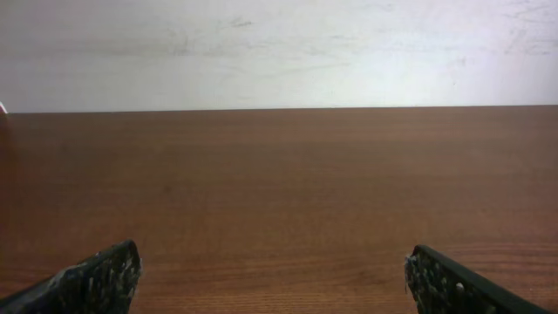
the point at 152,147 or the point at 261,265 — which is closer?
the point at 261,265

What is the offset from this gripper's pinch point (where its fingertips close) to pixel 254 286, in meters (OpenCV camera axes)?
(-0.023, 0.086, 0.168)

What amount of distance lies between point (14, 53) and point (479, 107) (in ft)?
3.155

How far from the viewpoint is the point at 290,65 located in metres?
0.574

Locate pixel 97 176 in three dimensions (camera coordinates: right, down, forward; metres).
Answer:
(-0.265, 0.028, 0.408)

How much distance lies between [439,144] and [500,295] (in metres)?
0.484

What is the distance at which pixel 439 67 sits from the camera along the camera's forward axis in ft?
1.924

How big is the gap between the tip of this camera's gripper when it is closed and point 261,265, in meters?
0.202

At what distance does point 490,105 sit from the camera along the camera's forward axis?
63.6cm

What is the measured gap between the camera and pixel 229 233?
12.51 inches

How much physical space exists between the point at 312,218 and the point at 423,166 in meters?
0.212

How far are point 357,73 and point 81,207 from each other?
1.731 feet

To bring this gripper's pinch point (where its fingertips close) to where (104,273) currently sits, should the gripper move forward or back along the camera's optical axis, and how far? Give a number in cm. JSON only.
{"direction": "back", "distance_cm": 2.1}

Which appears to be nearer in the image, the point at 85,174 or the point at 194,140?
the point at 85,174

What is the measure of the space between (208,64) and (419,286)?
560mm

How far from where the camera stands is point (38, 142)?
0.493 m

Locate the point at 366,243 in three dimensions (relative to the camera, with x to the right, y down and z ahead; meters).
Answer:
(0.094, 0.093, 0.305)

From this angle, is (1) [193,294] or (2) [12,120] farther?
(2) [12,120]

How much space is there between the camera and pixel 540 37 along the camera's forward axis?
1.839 ft

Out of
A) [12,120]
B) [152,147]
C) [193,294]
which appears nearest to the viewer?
[193,294]

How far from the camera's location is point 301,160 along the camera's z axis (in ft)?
1.458

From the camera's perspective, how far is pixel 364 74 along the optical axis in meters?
0.589

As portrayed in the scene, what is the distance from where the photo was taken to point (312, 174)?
413 millimetres

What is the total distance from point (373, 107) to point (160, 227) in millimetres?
494

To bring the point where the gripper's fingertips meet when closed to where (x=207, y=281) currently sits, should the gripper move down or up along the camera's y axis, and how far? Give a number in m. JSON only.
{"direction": "down", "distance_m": 0.083}

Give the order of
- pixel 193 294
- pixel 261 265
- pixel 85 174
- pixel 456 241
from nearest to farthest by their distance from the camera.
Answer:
pixel 193 294 < pixel 261 265 < pixel 456 241 < pixel 85 174

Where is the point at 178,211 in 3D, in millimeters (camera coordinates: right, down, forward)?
(-124, 66, 346)
